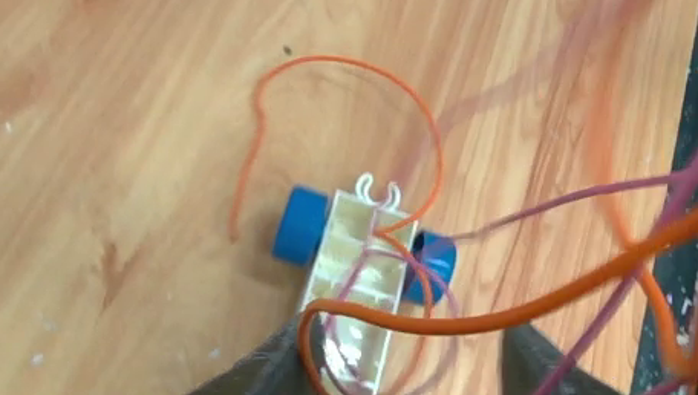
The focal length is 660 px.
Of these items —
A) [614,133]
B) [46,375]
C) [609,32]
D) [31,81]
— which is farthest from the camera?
[609,32]

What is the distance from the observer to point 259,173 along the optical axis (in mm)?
259

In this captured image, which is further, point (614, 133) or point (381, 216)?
point (614, 133)

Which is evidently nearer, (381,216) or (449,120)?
(381,216)

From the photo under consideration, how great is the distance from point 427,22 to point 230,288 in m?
0.153

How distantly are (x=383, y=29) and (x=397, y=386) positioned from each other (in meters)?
0.156

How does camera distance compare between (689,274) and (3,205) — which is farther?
(689,274)

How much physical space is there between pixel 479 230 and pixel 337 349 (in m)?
0.089

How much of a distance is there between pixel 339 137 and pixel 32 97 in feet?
0.365

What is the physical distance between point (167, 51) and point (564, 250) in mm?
181

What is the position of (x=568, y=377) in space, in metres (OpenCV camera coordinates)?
(0.035, 0.029, 0.101)

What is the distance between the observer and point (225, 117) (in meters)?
0.266

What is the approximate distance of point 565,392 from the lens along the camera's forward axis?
3.68 inches

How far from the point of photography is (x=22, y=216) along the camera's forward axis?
0.233 meters

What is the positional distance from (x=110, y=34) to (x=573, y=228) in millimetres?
204

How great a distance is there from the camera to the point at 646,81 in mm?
328

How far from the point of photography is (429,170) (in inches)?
10.94

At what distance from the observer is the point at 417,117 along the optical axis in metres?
0.287

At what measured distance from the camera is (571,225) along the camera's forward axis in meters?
0.284

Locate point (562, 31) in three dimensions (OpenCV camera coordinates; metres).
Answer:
(0.107, -0.082, 0.327)

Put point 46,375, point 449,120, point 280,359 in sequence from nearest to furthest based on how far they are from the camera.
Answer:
point 280,359 → point 46,375 → point 449,120

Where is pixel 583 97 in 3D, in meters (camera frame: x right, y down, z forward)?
(0.114, -0.048, 0.314)

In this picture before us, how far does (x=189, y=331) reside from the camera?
23.0 centimetres
